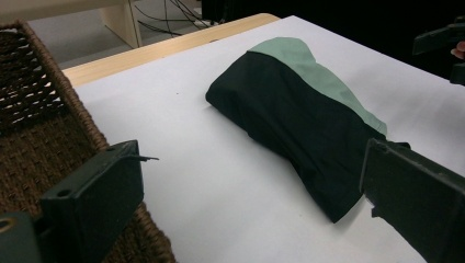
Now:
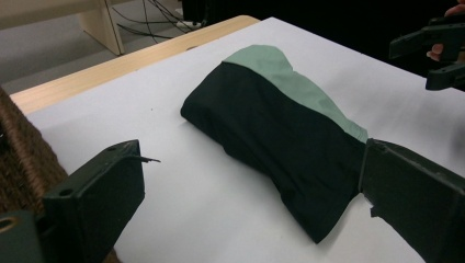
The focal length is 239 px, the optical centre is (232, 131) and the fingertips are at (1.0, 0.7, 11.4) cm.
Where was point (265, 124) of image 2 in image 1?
[289, 109]
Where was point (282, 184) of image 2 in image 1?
[303, 165]
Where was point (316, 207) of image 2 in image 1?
[336, 188]
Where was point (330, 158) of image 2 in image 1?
[350, 144]
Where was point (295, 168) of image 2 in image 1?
[316, 151]
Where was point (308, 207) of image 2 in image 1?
[328, 187]
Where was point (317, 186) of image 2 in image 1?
[337, 169]
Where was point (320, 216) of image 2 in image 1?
[340, 196]
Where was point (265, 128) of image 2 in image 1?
[288, 113]
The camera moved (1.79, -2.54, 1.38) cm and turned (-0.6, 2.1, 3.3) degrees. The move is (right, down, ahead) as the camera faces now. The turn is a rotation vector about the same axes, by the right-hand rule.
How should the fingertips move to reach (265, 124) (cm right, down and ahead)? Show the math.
Same point in image 1: (289, 109)
Lens distortion: small
With the camera's turn undone = (289, 109) rotated by (0.6, -2.1, -3.3) degrees = (278, 104)
Disparity in y = 104 - 124 = -20 px
Pixels from centre = 104 - 131 = -27 px
Depth = (focal length * move down - pixels from centre * move ahead) / disparity = (239 * (-2.54) - (-27) * 1.38) / (-20) = (-607.06 - (-37.26)) / (-20) = -569.8 / (-20) = 28.5 cm
Right of the camera = (x - centre x) * depth / focal length = (265 - 232) * 28.5 / 239 = 3.9 cm
Down from the camera = (y - centre y) * depth / focal length = (124 - 131) * 28.5 / 239 = -0.8 cm
From the fingertips = (right, down, depth) - fingertips = (3.9, -0.8, 28.5) - (1.0, 0.7, 11.4) = (2.9, -1.5, 17.1) cm
Between the fingers? no
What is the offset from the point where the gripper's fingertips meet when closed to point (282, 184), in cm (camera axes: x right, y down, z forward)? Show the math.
Same point in image 1: (303, 165)
Lens distortion: small
With the camera's turn undone = (303, 165) rotated by (0.6, -2.1, -3.3) degrees = (295, 158)
Disparity in y = 158 - 184 = -26 px
Pixels from centre = 158 - 131 = 27 px
Depth = (focal length * move down - pixels from centre * move ahead) / disparity = (239 * (-2.54) - 27 * 1.38) / (-26) = (-607.06 - 37.26) / (-26) = -644.32 / (-26) = 24.8 cm
Right of the camera = (x - centre x) * depth / focal length = (282 - 232) * 24.8 / 239 = 5.2 cm
Down from the camera = (y - centre y) * depth / focal length = (184 - 131) * 24.8 / 239 = 5.5 cm
From the fingertips = (right, down, depth) - fingertips = (5.2, 5.5, 24.8) - (1.0, 0.7, 11.4) = (4.2, 4.8, 13.4) cm
Between the fingers? no
